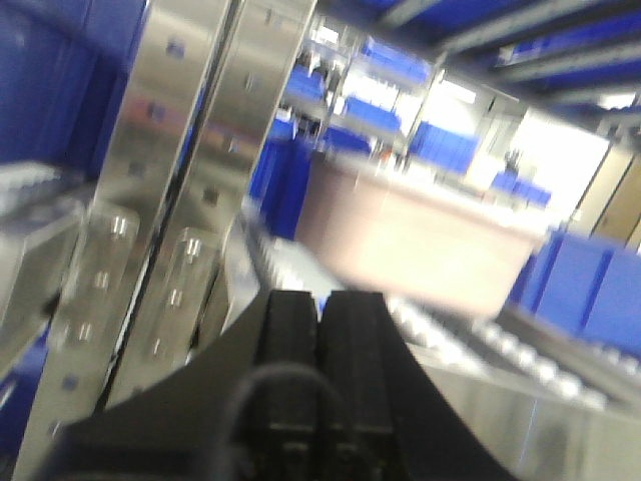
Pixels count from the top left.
- deeper object, the point at column 230, row 137 vs the point at column 502, row 96: The point at column 502, row 96.
- spatial distance the point at column 329, row 357 to the perforated uprights near column 147, row 189: 32 centimeters.
- the perforated uprights near column 147, row 189 or the point at column 356, row 267 farther away: The point at column 356, row 267.
- d(the point at column 122, row 244, the point at column 356, row 267): 29 centimeters.
